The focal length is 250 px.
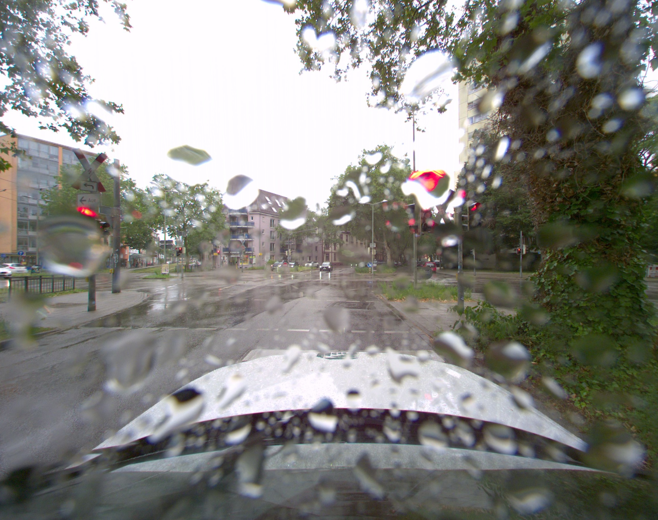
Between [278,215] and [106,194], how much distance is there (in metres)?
50.8

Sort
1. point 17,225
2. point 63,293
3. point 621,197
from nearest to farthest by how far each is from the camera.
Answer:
1. point 63,293
2. point 621,197
3. point 17,225

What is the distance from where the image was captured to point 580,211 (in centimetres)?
2317

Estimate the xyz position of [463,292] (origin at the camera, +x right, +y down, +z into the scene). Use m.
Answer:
(5.21, 1.33, 9.85)

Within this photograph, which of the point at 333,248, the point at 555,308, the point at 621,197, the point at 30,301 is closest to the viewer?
the point at 555,308

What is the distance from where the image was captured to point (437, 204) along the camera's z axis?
704 centimetres

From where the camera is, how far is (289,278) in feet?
99.1

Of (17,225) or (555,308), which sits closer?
(555,308)

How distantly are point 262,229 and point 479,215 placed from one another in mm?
51604

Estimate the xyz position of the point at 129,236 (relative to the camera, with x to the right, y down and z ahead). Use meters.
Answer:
(-6.95, -0.73, 8.40)

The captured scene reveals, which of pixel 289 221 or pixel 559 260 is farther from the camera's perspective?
pixel 289 221

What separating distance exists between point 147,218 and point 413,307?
3599 cm

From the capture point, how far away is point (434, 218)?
700cm

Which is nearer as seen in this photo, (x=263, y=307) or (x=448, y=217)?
(x=448, y=217)

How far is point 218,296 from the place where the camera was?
1022cm

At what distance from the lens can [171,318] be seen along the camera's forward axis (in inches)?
263

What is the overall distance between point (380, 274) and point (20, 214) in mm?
61011

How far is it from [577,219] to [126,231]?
3402 centimetres

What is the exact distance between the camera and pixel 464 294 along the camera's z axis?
31.7 feet

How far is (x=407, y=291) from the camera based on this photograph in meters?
10.2

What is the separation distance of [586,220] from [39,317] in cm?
3654

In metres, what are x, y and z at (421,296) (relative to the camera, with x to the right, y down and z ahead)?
(3.36, 1.43, 9.42)

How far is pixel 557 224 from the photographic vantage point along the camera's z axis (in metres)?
24.7
